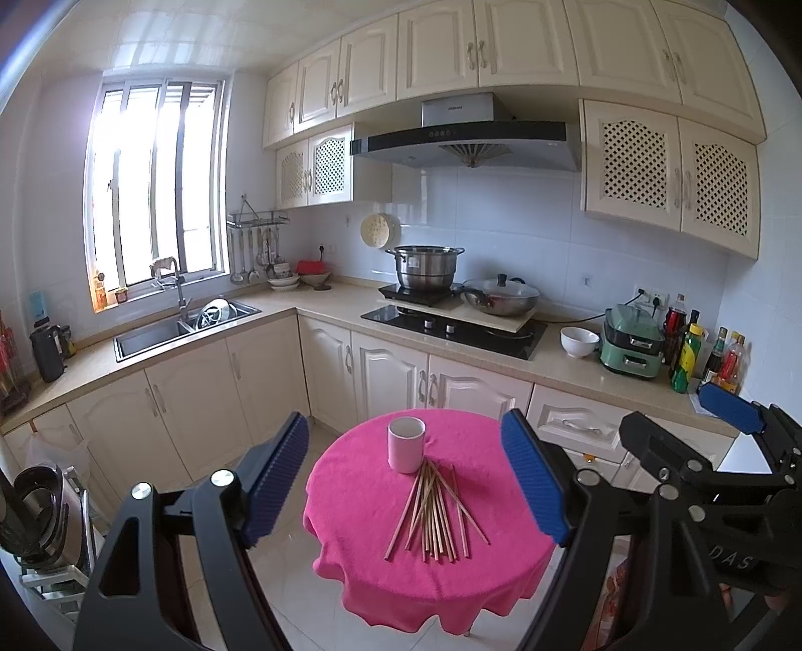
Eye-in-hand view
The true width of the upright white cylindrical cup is 3 in.
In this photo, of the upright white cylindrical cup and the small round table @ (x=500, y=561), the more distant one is the upright white cylindrical cup.
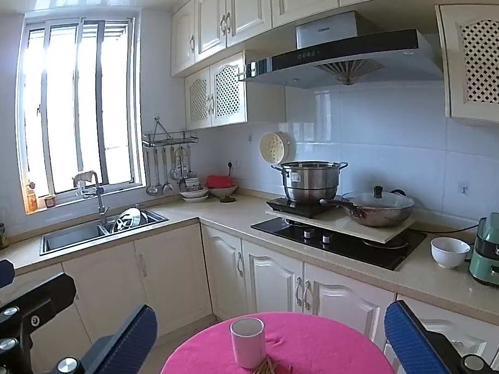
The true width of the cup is 3 in.
